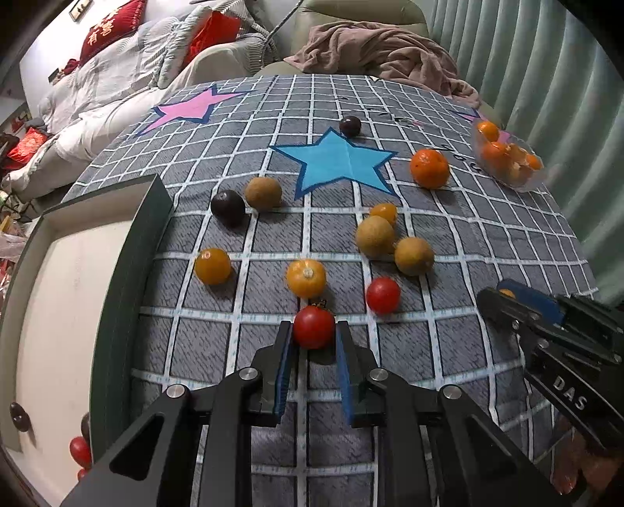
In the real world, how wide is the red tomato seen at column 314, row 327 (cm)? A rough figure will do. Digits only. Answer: 2
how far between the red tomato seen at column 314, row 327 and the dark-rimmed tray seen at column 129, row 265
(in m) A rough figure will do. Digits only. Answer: 0.12
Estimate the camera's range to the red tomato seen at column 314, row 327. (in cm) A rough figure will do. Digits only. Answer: 11
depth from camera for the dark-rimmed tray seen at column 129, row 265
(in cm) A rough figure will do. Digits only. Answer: 12
